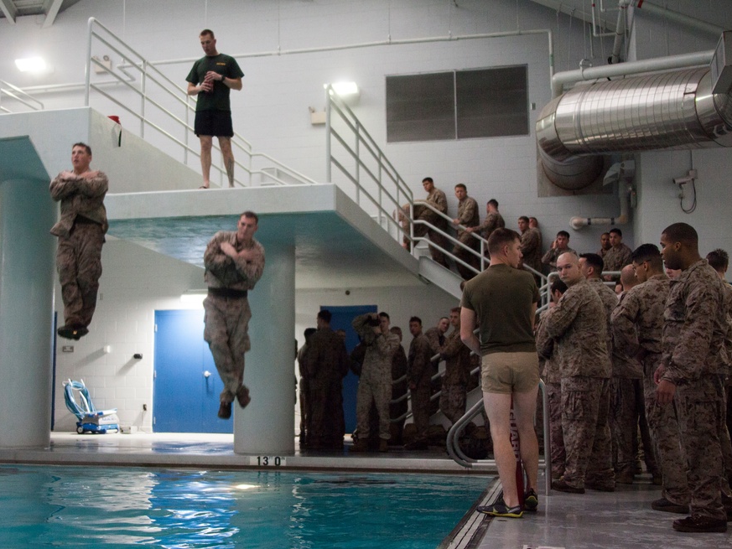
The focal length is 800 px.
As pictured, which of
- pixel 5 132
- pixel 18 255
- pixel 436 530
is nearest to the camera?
pixel 436 530

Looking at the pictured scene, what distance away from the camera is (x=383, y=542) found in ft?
16.9

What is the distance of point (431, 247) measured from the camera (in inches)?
574

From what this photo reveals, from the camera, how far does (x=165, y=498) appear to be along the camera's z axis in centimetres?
722

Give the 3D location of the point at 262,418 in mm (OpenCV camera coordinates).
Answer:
(-1307, 1827, 10084)

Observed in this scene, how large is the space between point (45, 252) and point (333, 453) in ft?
16.1

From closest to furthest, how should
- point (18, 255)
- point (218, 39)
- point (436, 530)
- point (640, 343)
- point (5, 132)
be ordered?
1. point (436, 530)
2. point (640, 343)
3. point (5, 132)
4. point (18, 255)
5. point (218, 39)

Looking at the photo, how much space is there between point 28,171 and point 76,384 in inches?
233

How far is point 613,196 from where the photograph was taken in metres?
14.8

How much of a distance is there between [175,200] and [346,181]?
7942 millimetres

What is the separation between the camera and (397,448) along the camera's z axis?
11692 mm

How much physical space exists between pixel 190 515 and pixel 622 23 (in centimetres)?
1066

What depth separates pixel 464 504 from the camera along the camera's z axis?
6.70 metres

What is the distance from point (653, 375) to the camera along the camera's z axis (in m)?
5.91

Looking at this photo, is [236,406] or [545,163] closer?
[236,406]

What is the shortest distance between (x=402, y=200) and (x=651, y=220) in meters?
5.33

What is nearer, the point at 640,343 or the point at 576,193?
the point at 640,343

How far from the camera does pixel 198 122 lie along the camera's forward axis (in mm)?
8681

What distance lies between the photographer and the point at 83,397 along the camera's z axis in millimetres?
15277

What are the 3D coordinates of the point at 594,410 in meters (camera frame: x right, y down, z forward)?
(1.81, 1.08, 6.36)

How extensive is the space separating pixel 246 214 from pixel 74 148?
142cm

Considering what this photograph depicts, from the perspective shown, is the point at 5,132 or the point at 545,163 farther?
the point at 545,163

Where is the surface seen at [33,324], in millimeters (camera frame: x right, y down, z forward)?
(-4544, 688, 10826)
